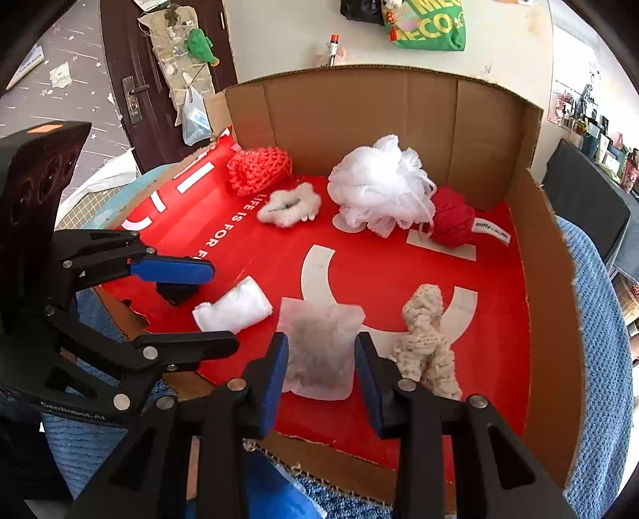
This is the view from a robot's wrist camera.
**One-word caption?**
Sorting

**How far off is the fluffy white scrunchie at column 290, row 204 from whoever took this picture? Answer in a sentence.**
That's 23.5 centimetres.

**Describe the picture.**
Black and blue robotic grippers reach toward a cardboard box lined with red, holding soft items such as a white mesh puff, red yarn, a knotted rope and a pale pouch.

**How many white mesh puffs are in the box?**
Just one

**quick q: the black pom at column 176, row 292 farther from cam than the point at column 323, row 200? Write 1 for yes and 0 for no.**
0

